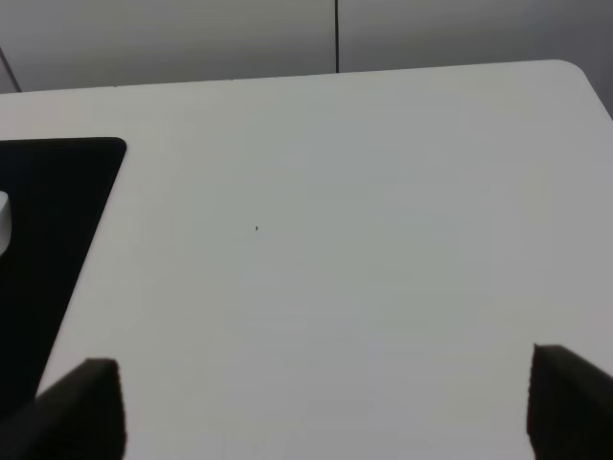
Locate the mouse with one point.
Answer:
(4,222)

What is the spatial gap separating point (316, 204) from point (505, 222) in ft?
0.530

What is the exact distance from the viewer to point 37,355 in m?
0.429

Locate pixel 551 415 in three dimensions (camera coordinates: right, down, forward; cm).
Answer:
(4.6, 3.4, 10.9)

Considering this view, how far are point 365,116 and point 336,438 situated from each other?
0.350m

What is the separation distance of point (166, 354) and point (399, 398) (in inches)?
6.64

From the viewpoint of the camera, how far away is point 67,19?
71.8 centimetres

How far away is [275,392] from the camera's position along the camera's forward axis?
0.392 metres

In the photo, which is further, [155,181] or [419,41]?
[419,41]

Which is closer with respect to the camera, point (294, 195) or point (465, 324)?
point (465, 324)

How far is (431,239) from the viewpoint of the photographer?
1.572ft

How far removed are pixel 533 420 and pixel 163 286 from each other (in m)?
0.383

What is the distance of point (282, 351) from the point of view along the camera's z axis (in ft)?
1.360

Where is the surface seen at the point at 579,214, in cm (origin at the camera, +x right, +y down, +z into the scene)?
(22.9, -1.6, 48.5)

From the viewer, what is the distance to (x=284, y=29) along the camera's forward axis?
72.3 centimetres

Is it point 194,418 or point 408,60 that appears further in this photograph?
point 408,60

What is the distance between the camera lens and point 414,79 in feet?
2.117

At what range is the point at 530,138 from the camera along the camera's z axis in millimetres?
557
